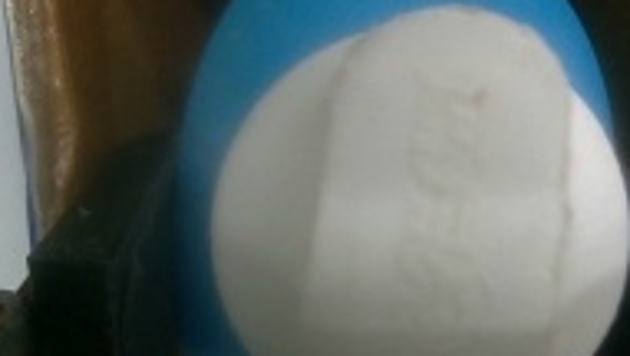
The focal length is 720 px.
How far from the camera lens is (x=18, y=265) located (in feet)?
0.897

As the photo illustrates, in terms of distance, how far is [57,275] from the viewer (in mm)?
70

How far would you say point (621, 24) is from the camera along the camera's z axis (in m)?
0.131

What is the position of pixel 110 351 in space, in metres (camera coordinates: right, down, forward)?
(-0.020, 0.017, 0.072)

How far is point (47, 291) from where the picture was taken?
0.070 metres

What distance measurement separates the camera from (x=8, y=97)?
0.271 meters

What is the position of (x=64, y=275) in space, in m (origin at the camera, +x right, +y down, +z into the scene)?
(-0.024, 0.009, 0.069)

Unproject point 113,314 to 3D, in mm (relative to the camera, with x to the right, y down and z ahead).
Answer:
(-20, 13, 71)

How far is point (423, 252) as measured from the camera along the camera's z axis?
0.062 meters

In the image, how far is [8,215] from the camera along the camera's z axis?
27.3cm

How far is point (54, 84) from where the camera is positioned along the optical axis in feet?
0.329

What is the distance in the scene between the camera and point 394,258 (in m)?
0.063
